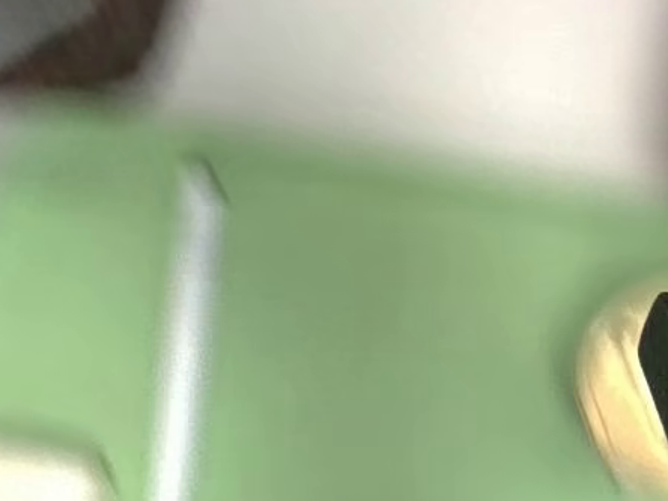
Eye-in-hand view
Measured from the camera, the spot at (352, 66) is 432 mm away.
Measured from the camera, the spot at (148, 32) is 429 mm away.
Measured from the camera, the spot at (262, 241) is 412 mm away.
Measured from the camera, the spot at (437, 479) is 368 mm away.
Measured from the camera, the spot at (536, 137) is 404 mm away.
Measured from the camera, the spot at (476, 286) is 387 mm away.
